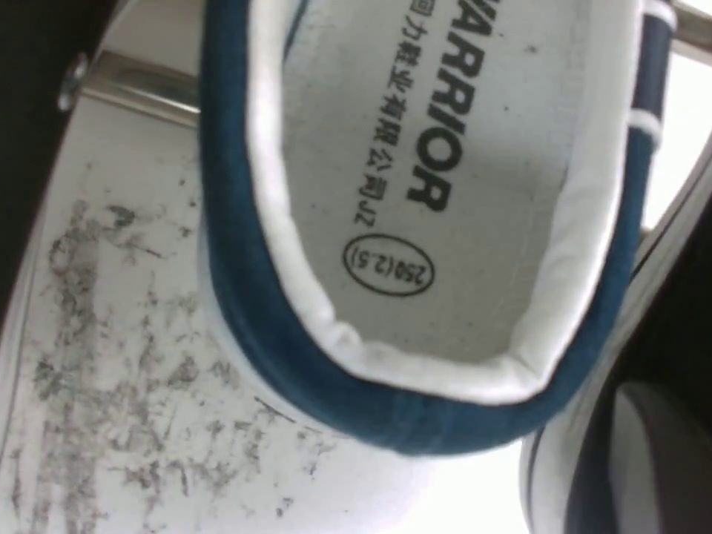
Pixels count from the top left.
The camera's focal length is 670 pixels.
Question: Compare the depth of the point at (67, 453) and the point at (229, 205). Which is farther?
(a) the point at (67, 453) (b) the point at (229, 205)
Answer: a

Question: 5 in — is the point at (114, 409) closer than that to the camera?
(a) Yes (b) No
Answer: b

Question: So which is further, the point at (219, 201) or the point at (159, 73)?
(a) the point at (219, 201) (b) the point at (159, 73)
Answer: b

